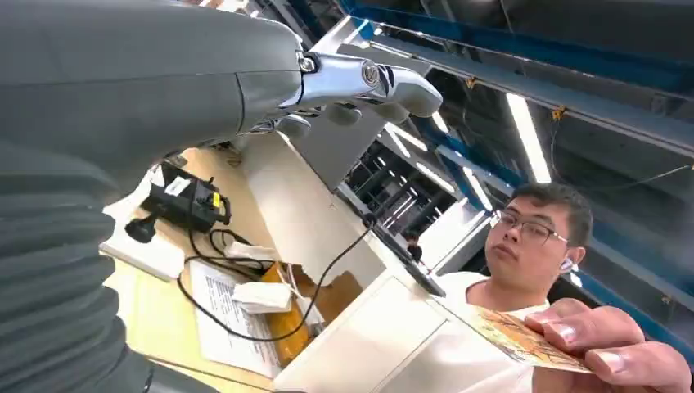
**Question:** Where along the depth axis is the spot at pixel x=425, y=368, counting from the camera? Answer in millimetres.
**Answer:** 587 millimetres

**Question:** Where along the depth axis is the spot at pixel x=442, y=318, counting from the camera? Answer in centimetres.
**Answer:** 56.2 centimetres

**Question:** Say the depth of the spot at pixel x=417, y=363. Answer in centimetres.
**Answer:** 59.0 centimetres

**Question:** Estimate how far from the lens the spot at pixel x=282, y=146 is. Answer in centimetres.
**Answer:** 128.7 centimetres

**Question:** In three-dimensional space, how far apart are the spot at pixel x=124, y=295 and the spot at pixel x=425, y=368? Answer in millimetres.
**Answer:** 459 millimetres

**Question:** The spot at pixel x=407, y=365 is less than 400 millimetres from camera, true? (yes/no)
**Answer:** no

